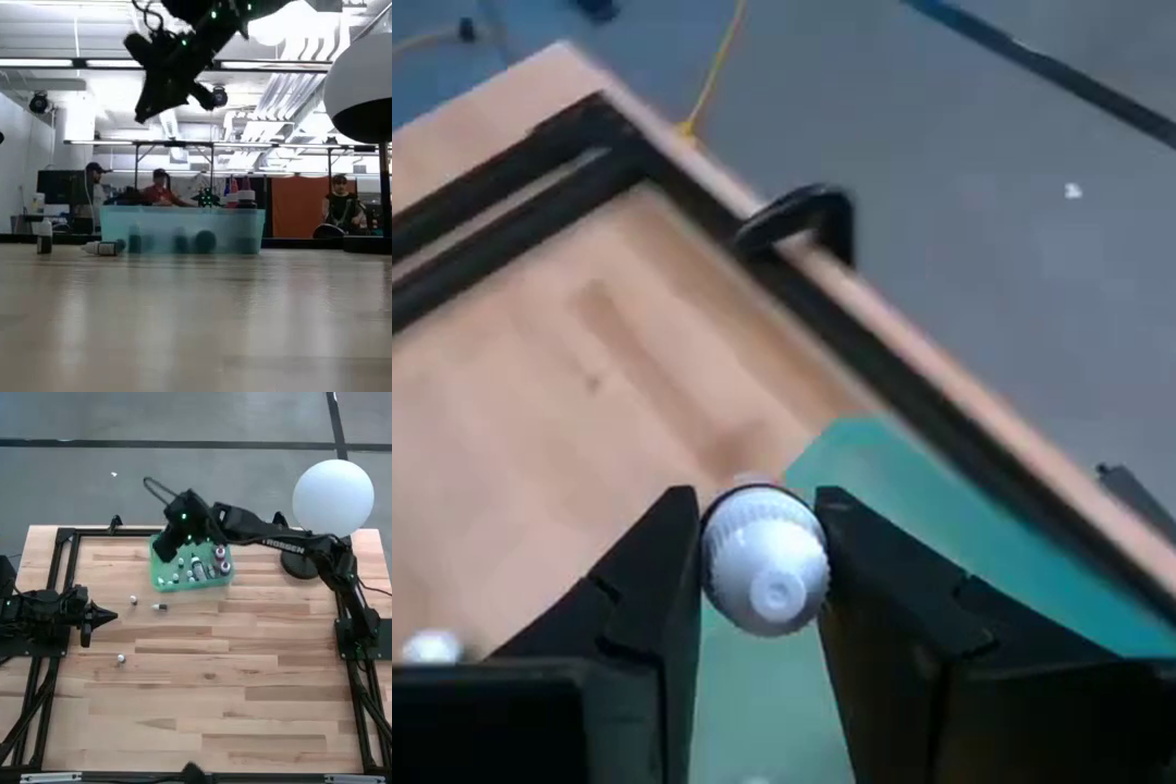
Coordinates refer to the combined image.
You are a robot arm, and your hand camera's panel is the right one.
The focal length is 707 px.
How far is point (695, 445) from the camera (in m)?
0.37
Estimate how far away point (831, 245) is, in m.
0.42
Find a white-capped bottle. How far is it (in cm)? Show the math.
Location: (762, 553)
Opposite edges: (765, 484), (765, 637)
Apparent size = 637 - 484 = 153 px
Actual size ≈ 2.0 cm
Distance from the camera = focal length × actual size / apparent size = 707 × 2.0 / 153 = 9.2 cm
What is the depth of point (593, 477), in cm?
37.1
